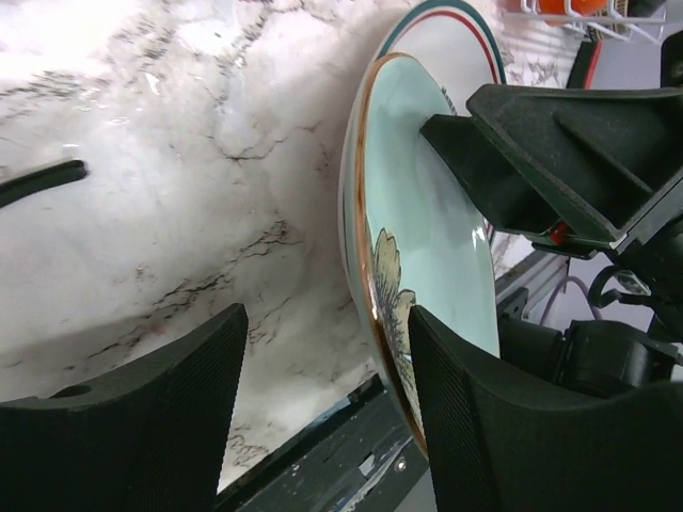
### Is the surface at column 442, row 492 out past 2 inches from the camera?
yes

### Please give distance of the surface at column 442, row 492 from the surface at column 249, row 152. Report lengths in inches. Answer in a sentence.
The segment joining the surface at column 442, row 492 and the surface at column 249, row 152 has a length of 5.3 inches.

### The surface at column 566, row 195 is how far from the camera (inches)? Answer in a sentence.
The surface at column 566, row 195 sits 6.5 inches from the camera.

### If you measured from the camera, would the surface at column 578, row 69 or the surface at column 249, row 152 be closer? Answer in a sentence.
Of the surface at column 578, row 69 and the surface at column 249, row 152, the lower depth value goes to the surface at column 249, row 152.

